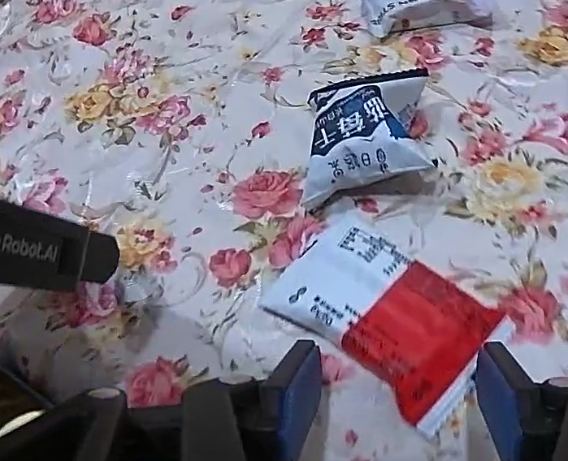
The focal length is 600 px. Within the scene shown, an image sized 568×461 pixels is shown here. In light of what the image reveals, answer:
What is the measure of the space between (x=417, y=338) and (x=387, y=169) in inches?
2.53

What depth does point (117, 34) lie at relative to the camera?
33.4 centimetres

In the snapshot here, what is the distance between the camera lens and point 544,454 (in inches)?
3.43

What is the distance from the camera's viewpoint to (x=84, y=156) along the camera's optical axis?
28.5 centimetres

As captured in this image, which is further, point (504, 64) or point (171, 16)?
point (171, 16)

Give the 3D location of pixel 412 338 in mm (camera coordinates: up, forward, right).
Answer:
(-35, 191, 41)

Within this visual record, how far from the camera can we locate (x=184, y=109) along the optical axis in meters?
0.288

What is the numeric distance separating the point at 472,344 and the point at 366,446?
0.048m

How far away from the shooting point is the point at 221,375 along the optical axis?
20.7 cm

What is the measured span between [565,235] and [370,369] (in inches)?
3.48

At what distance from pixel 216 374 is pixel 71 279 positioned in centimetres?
6.9

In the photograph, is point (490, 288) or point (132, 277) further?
point (132, 277)

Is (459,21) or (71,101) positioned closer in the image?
(459,21)

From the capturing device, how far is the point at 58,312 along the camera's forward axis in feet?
0.767

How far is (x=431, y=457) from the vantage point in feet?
0.585

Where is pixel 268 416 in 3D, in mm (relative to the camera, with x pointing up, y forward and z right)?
(-30, 97, -3)

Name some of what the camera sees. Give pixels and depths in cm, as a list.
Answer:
- blue-and-white packet (362, 142): 21.8 cm
- small white packet (427, 0): 27.4 cm
- red-and-white snack packet (387, 316): 19.6 cm

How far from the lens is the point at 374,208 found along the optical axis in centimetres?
23.3
